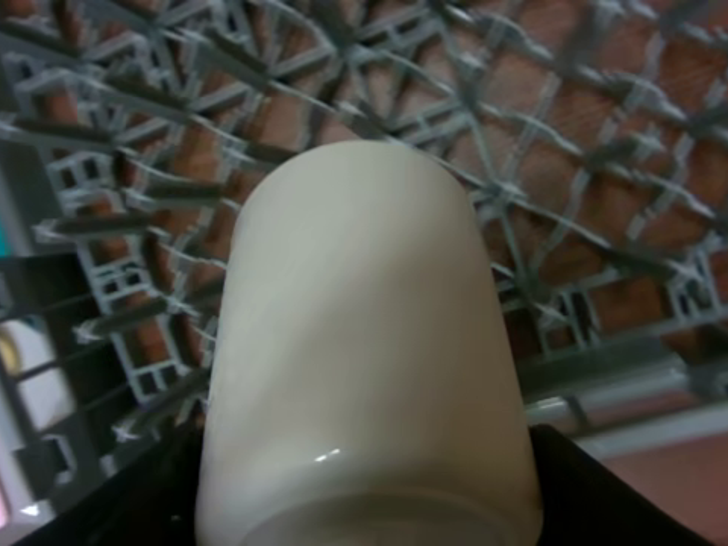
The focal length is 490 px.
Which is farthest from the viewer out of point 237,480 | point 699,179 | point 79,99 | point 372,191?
point 79,99

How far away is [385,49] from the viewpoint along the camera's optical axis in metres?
0.271

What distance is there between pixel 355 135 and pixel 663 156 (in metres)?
0.165

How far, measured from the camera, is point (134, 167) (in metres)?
0.308

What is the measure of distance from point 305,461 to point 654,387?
8.15 inches

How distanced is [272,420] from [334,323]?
0.059 ft

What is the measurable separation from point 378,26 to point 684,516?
1.114 ft

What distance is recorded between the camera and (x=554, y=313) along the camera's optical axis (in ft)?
0.901

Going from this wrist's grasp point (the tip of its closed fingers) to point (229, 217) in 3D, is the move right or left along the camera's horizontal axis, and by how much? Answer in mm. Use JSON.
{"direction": "left", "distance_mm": 82}

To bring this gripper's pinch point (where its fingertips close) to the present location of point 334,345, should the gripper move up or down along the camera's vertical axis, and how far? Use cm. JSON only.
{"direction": "up", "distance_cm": 2.3}

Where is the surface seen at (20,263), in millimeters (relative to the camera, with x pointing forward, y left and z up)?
(271, 191, 5)

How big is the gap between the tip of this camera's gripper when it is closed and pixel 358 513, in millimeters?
27

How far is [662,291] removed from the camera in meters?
0.266

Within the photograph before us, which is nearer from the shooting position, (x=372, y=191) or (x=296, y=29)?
(x=372, y=191)

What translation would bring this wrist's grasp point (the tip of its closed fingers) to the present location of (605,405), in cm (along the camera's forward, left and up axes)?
(12.5, -10.9, -2.5)

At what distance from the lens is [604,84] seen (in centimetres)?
25.3

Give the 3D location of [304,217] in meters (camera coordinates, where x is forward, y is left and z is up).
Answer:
(0.100, 0.012, 0.011)

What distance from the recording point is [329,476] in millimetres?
66

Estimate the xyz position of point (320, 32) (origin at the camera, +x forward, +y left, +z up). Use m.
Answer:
(0.274, 0.024, 0.135)

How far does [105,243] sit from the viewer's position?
1.035 ft

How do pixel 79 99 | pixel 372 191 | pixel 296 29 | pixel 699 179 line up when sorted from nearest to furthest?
pixel 372 191
pixel 699 179
pixel 296 29
pixel 79 99

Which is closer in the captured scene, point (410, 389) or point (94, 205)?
point (410, 389)

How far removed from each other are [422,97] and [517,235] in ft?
0.305

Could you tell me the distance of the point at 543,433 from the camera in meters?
0.088

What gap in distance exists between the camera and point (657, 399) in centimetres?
21.0

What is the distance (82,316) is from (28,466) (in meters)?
0.091

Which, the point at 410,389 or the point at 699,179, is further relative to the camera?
the point at 699,179
